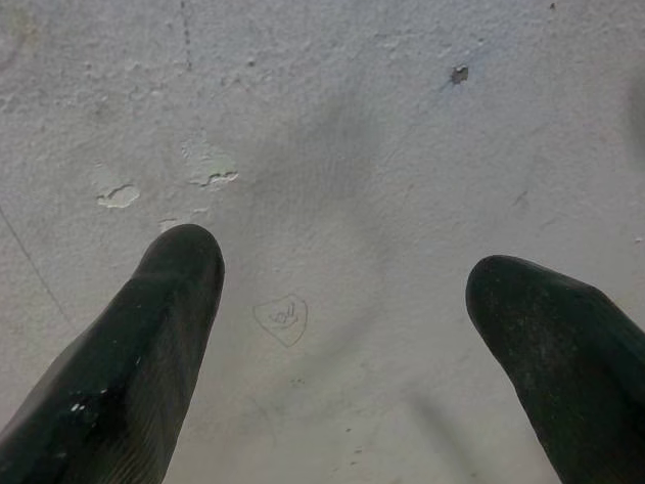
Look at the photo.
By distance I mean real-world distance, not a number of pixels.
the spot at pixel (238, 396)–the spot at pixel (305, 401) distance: 44 millimeters
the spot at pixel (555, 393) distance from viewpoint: 72 millimeters
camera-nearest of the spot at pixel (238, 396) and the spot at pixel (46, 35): the spot at pixel (46, 35)
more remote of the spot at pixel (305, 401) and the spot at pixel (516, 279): the spot at pixel (305, 401)
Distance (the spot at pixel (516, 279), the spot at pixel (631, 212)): 195 millimeters
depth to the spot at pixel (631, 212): 229 millimeters
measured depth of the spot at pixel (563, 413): 70 millimeters
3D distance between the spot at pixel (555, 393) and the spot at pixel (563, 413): 3 millimeters
